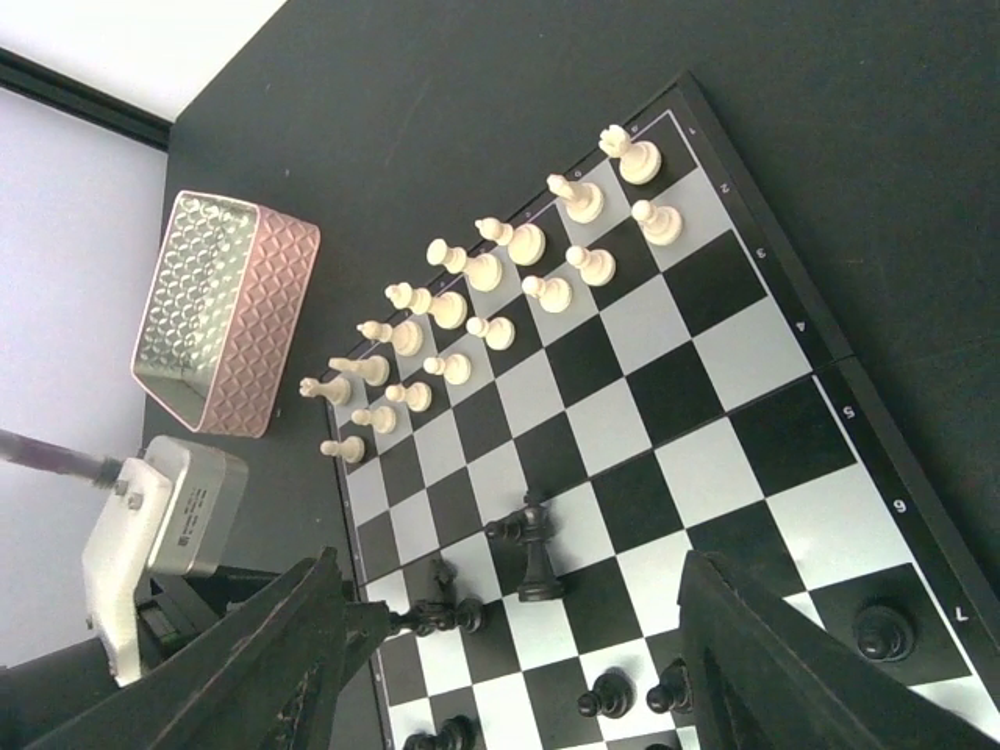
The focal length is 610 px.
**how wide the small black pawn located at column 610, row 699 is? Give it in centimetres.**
1.9 centimetres

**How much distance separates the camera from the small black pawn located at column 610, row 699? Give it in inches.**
8.9 inches

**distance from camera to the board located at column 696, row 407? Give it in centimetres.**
23.0 centimetres

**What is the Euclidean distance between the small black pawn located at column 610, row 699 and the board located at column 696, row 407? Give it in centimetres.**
11.4 centimetres

